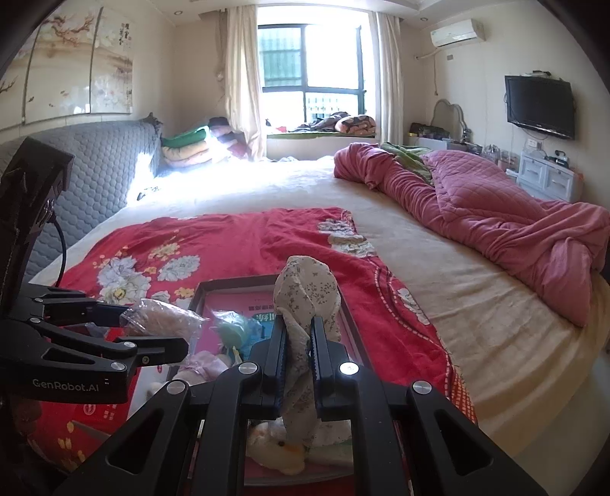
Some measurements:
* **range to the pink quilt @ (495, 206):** 0.48 m
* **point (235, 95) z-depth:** 2.14 m
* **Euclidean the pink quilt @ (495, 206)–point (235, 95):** 2.73 m
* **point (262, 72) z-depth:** 2.68 m
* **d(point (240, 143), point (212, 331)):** 2.55 m
